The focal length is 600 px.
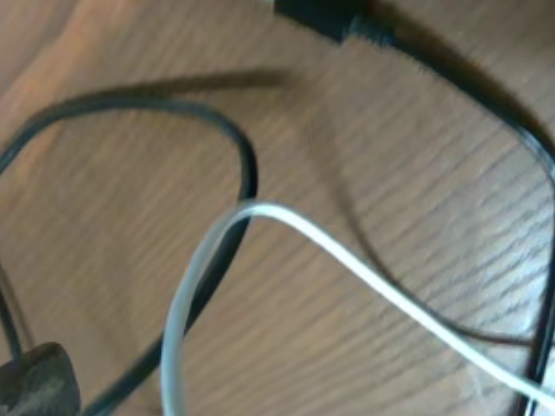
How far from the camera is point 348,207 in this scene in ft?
0.59

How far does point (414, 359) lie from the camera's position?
0.18 m

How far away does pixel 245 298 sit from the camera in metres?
0.21

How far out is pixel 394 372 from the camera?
0.19 meters

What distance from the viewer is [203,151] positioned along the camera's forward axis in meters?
0.20

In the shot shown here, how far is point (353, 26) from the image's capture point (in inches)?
6.10

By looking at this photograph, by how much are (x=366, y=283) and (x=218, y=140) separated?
65mm

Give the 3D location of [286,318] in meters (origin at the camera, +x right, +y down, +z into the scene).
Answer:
(0.004, 0.037, 0.204)

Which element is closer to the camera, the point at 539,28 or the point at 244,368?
the point at 539,28

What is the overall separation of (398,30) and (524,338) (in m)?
0.09

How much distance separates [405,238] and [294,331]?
55 millimetres

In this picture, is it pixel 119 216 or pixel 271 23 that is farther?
pixel 119 216

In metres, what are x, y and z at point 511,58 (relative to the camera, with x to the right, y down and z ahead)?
(0.058, -0.037, 0.143)

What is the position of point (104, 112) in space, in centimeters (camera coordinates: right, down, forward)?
(-5.8, -3.3, 21.4)

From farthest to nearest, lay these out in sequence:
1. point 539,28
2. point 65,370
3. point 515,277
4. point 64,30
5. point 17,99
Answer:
point 17,99, point 64,30, point 515,277, point 539,28, point 65,370

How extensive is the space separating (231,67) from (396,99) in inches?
2.08

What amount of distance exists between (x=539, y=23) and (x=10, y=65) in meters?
0.18

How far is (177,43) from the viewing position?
19.0cm

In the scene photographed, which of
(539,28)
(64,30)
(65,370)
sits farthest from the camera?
(64,30)

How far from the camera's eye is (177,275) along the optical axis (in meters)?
0.22

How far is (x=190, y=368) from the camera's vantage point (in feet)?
0.77

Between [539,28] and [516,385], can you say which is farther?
[516,385]

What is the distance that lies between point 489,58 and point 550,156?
0.03 m
